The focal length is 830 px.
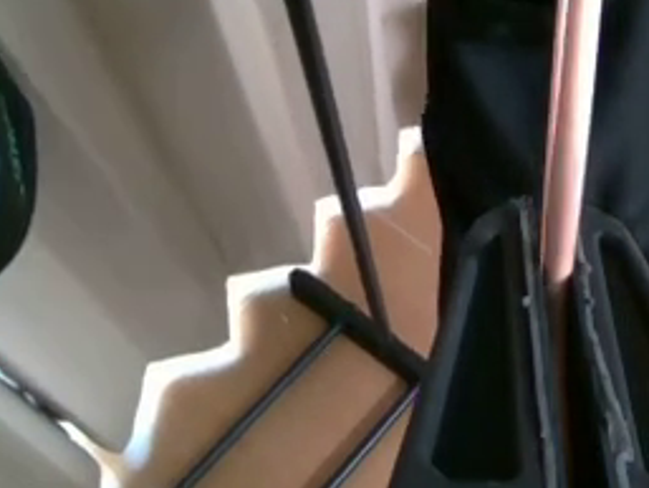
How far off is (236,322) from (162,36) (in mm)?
555

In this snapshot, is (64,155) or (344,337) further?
(344,337)

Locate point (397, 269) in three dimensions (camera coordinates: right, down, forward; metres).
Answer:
(0.123, 0.041, 1.369)

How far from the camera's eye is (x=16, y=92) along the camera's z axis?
2.507ft

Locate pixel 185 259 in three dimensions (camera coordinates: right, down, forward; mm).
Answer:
(-175, 20, 1136)

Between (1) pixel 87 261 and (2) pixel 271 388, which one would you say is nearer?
(1) pixel 87 261

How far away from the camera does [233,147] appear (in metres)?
1.093

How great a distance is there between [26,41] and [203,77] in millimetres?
230

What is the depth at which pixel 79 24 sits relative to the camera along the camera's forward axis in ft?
2.889

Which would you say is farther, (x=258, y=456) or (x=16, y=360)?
(x=258, y=456)

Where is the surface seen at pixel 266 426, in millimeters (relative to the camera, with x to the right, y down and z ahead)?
(-82, 270, 1258)

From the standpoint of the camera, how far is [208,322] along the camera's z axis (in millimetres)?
1234

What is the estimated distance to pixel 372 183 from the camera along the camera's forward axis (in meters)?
1.400

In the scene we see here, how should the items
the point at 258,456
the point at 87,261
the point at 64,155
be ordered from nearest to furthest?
1. the point at 64,155
2. the point at 87,261
3. the point at 258,456

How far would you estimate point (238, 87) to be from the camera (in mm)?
1001

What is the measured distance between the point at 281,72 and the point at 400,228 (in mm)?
368

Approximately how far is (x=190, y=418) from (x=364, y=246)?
0.444 m

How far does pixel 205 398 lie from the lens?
130.2 cm

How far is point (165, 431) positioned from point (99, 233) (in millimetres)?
403

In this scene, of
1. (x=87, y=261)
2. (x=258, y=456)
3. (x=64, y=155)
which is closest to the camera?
(x=64, y=155)

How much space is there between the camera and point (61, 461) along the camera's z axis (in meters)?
1.129

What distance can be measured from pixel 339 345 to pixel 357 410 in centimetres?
11.4

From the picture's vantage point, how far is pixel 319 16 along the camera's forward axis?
3.612 ft
